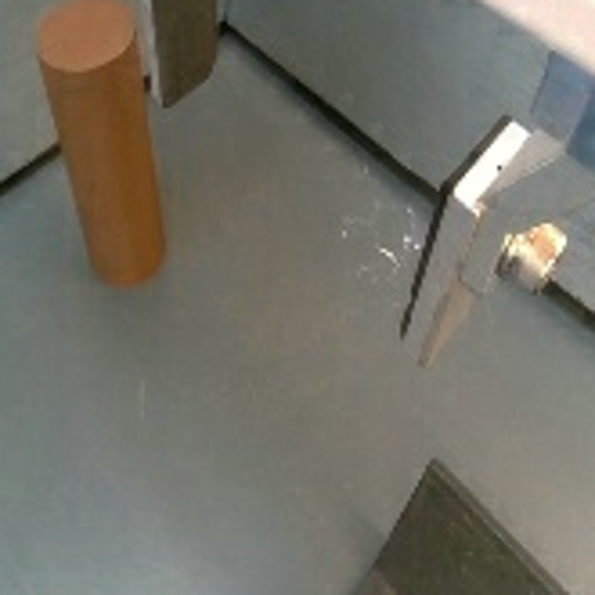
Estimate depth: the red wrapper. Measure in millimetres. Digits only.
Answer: no red wrapper in this image
Seen from the camera, which is farther off, the spot at pixel [142, 286] or the slim brown cylinder peg?
Answer: spot at pixel [142, 286]
Please compute the straight-line distance between the spot at pixel [423, 578] and the spot at pixel [59, 200]. Measure in millimetres. Digits only.
Answer: 241
